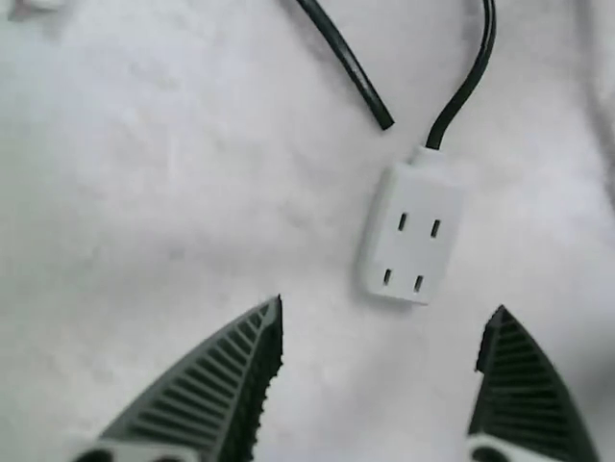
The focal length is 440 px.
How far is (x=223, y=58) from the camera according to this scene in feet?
0.461

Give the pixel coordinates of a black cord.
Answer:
(466, 87)

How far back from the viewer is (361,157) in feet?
0.498

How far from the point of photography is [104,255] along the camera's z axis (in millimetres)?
174

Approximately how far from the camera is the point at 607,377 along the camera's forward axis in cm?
18.8

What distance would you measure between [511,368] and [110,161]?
0.140 m

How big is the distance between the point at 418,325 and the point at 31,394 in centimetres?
17.9

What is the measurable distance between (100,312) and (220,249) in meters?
0.061

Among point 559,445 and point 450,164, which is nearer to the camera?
point 559,445

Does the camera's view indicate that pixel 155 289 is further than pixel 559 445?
Yes

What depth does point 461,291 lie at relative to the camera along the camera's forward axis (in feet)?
0.567

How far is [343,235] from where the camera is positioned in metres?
0.164

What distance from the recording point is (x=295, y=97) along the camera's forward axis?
14.4cm

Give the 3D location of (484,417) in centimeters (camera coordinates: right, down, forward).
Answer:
(3.7, 3.8, 8.7)

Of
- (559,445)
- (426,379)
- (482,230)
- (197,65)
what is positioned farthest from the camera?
(426,379)

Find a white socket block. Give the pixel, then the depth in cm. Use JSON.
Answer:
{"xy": [408, 236], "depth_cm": 16.4}

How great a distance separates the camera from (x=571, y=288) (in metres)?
0.172

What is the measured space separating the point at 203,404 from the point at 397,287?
0.339 feet

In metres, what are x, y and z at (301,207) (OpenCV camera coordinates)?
(0.001, -0.007, 0.160)
